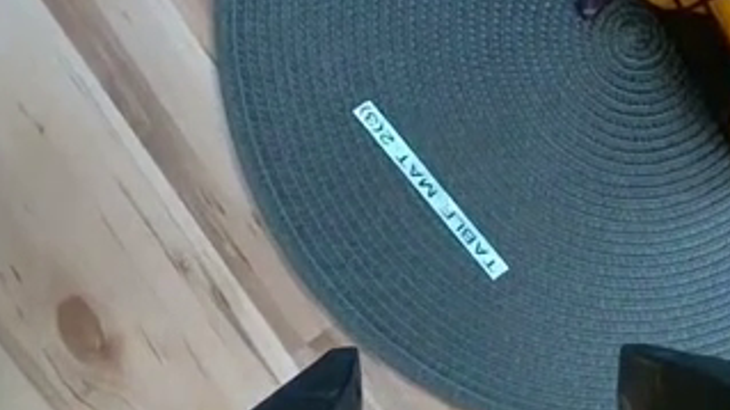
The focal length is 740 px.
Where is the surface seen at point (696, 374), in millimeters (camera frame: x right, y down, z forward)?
(38, 19, 81)

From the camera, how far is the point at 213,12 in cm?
32.9

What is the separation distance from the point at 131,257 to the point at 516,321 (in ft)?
0.563

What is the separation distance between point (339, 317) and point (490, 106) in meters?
0.116

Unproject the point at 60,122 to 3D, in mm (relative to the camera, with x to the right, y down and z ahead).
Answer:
(-126, -34, 324)

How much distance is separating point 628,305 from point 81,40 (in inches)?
10.58

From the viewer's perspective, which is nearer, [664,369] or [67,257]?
[664,369]

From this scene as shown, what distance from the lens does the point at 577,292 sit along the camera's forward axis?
0.338 meters

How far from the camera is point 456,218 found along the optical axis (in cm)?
33.4

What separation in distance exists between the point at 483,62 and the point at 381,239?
0.302ft

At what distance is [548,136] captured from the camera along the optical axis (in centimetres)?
33.8

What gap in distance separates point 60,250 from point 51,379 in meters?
0.054

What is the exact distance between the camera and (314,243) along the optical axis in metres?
0.329

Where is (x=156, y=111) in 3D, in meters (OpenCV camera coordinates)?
(-0.088, -0.039, 0.326)

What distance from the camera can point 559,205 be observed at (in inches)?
13.29

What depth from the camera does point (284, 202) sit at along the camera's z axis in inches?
12.95

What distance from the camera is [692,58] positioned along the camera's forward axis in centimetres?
34.4

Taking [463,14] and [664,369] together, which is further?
[463,14]

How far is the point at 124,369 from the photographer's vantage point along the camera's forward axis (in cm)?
32.3

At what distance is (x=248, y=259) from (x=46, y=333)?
0.089m
